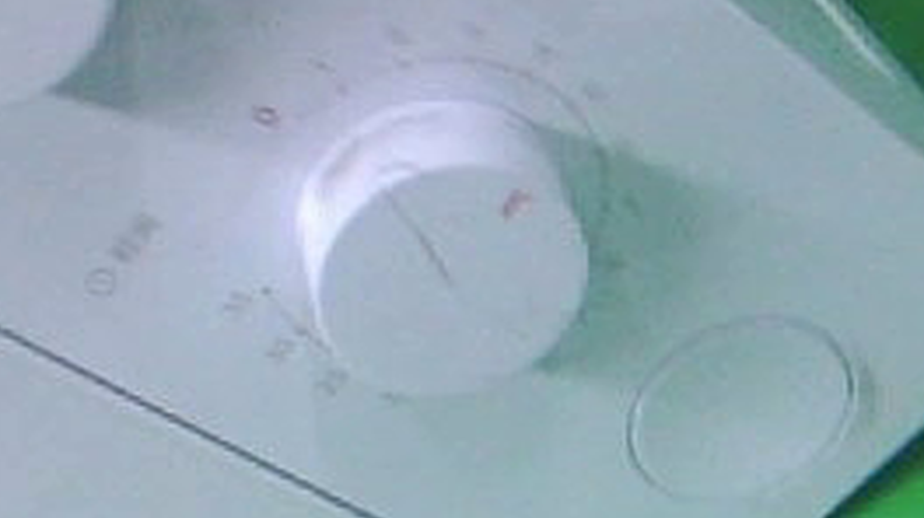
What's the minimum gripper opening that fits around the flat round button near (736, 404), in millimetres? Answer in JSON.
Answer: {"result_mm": 34}
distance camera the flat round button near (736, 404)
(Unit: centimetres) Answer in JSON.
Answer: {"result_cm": 26.1}
